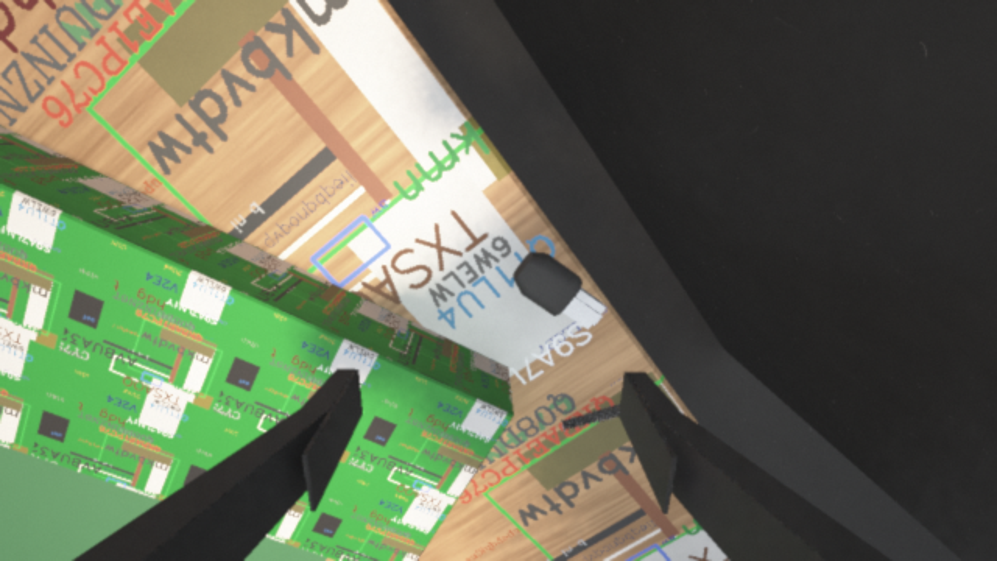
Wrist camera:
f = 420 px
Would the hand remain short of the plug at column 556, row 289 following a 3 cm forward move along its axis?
yep
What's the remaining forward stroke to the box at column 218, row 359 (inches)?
1.3 in
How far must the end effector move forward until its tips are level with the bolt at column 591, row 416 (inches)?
2.6 in
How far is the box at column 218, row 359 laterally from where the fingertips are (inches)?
left: 3.6 in
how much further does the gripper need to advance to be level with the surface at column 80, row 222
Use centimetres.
3.1 cm
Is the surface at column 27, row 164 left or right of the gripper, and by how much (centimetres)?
left: 15.1 cm
